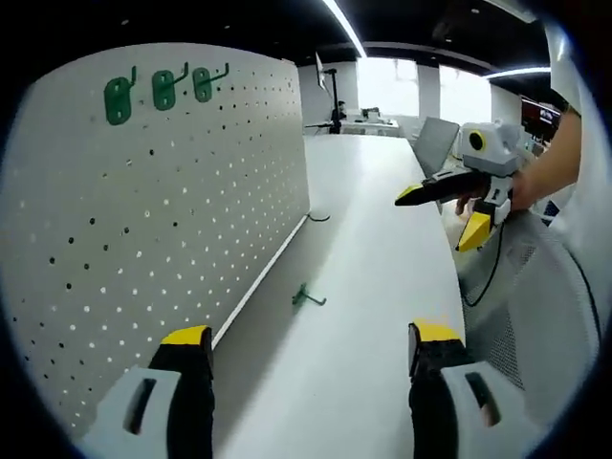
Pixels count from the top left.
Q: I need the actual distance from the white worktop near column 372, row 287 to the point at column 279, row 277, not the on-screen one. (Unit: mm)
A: 161 mm
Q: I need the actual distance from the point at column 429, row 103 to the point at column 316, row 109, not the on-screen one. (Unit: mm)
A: 3214 mm
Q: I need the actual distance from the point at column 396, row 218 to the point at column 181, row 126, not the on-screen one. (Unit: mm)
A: 483 mm
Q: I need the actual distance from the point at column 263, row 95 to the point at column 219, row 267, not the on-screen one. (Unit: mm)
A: 266 mm
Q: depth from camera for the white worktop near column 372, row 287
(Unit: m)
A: 0.314 m
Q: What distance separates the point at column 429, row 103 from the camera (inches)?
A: 155.8 in
